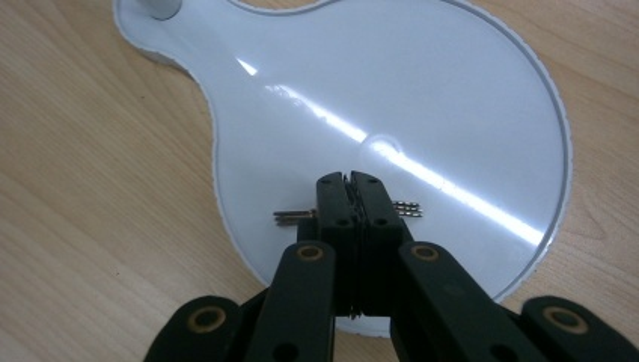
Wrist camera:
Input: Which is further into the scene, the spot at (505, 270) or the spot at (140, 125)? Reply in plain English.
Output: Given the spot at (505, 270) and the spot at (140, 125), the farther one from the lens is the spot at (140, 125).
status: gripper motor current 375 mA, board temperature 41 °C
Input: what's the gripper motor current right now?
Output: 375 mA
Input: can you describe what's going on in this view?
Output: a black gripper is reaching in from the bottom over a shiny, pale rounded tray-like piece with a wavy outline, which sits on a wooden surface. some thin metal rods, a few with a twisted look like drill bits, stick out on either side of the gripper's jaws. a bright streak of light is reflected across the pale surface.
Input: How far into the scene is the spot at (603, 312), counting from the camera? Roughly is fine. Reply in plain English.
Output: The distance from the camera to the spot at (603, 312) is 15 centimeters.
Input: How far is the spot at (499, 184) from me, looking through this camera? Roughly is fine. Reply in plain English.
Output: As far as I can tell, the spot at (499, 184) is 15 centimeters from the camera.
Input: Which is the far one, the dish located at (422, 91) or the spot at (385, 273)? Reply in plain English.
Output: In this photo, of the dish located at (422, 91) and the spot at (385, 273), the more distant one is the dish located at (422, 91).
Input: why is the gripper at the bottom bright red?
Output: it isn't red, it's black
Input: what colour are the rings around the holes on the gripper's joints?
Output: they're a brassy brown colour.
